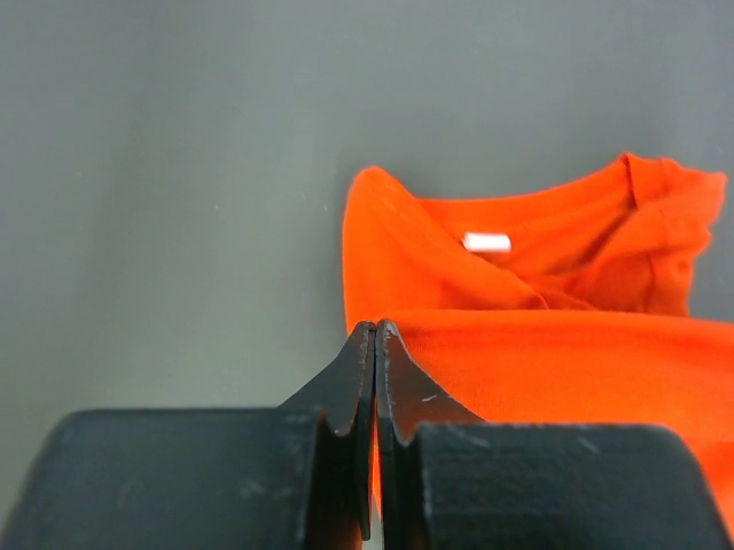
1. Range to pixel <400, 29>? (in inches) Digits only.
11.3
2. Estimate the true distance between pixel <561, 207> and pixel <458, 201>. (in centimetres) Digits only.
6.5
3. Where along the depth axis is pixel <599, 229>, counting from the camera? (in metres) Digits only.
0.273
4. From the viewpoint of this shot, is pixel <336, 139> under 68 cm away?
yes
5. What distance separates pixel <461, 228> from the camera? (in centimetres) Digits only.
26.9
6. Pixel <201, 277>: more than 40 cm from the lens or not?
no
